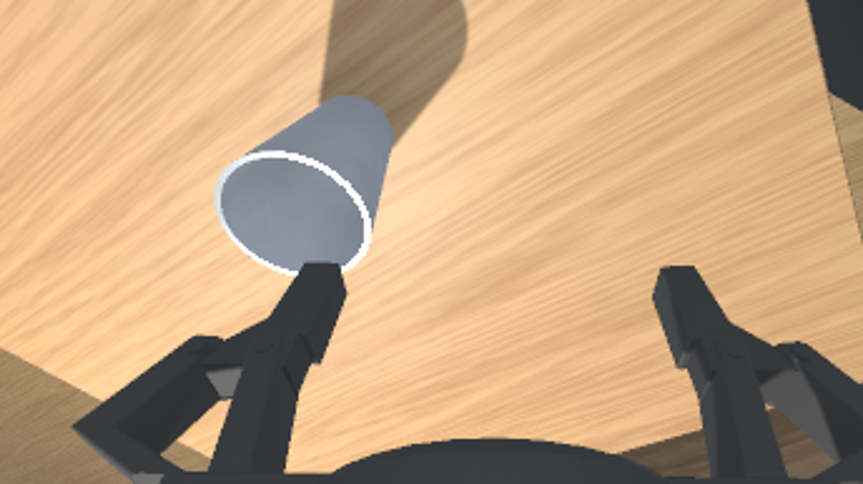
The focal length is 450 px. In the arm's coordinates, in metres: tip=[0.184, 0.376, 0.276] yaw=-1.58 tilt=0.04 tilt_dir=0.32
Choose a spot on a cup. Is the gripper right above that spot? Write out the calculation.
Cup: at (304, 199)
Where the gripper would land: (505, 72)
Offset right in the picture ≈ -0.127 m
Offset up in the picture ≈ -0.064 m
Picture right, in the arm's axes = (cos(yaw), sin(yaw)) = (cos(-1.58), sin(-1.58)) = (-0.009, -1.000)
Picture up, in the arm's axes = (-sin(yaw), cos(yaw)) = (1.000, -0.009)
Move = offset right · picture right + offset up · picture up = -0.127 · (-0.009, -1.000) + (-0.064) · (1.000, -0.009) = (-0.063, 0.128) m
Target = tip + move = (0.184, 0.376) + (-0.063, 0.128) = (0.121, 0.504) m
Distance to move = √((-0.063)² + 0.128²) = 0.143 m
Lined up (within 0.02 m)? 0.143 ≥ 0.02, so no
